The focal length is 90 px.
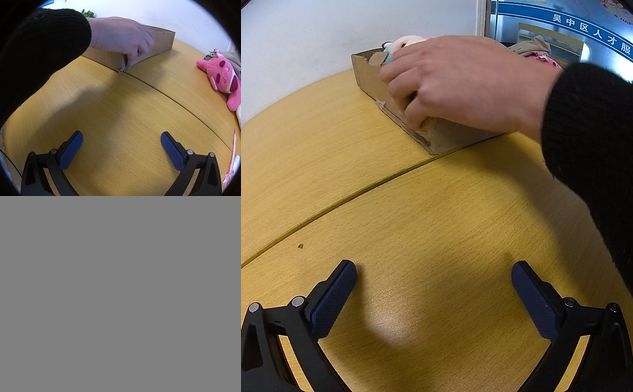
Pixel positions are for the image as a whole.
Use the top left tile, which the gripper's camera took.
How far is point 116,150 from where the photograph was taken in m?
0.112

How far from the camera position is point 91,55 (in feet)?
0.777

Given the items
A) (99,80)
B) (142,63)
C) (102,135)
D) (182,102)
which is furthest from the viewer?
(142,63)

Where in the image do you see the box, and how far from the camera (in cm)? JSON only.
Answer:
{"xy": [162, 39], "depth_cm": 23.3}

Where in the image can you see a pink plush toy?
[223, 76]

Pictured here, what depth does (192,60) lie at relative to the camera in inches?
11.54

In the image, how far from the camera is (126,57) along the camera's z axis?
0.173m

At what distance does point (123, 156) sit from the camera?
0.352ft

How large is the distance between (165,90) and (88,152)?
0.180 metres

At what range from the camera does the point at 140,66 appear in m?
0.226

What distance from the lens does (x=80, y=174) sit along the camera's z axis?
0.293 ft

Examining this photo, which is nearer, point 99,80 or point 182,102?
point 182,102

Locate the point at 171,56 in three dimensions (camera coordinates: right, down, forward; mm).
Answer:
(193, -179, 282)

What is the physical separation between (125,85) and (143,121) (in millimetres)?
82

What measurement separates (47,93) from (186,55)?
1.835 feet

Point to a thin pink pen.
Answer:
(232, 158)

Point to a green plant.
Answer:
(88, 14)

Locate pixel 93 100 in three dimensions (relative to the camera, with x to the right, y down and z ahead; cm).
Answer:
(-5.1, -0.6, 16.3)

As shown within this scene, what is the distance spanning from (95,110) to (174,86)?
177 millimetres

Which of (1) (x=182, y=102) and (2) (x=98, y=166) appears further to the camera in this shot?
(1) (x=182, y=102)

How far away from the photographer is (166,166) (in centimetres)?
9.3

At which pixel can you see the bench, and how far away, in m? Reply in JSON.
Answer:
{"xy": [121, 112], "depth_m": 0.146}
